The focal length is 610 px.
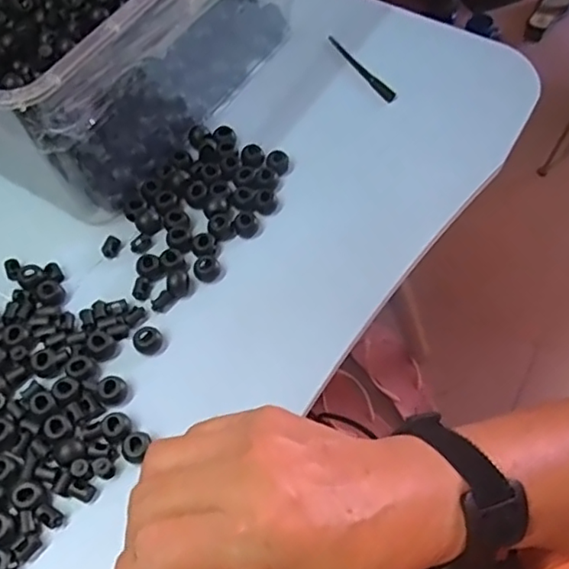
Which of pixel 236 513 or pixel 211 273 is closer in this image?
pixel 236 513

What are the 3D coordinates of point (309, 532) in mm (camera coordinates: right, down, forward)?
(9, 91, 219)

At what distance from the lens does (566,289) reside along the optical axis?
4.218 feet

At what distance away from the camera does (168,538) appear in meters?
0.212

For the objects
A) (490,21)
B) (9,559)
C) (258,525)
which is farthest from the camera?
(490,21)

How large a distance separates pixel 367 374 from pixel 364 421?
0.277ft

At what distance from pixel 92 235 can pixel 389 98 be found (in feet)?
0.835

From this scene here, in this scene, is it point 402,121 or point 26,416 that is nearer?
point 26,416

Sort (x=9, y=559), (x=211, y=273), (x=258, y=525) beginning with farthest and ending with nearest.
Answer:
1. (x=211, y=273)
2. (x=9, y=559)
3. (x=258, y=525)

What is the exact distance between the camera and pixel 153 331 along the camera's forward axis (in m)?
0.383

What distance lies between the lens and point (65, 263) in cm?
42.1

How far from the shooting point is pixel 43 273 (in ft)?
1.348

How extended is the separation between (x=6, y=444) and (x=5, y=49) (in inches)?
12.43

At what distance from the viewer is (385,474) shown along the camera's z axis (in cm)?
25.2

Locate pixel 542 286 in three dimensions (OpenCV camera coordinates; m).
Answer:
(0.541, 0.005, 1.273)

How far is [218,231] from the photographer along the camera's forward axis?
0.427m

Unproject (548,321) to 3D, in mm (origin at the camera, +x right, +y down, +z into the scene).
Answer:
(547, 76, 1253)

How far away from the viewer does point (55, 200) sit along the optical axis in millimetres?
445

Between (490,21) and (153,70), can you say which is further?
(490,21)

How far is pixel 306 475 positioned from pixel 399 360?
0.894 meters

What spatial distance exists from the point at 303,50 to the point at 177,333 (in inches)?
10.96

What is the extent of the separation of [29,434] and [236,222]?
0.617 feet

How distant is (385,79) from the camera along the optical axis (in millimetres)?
498
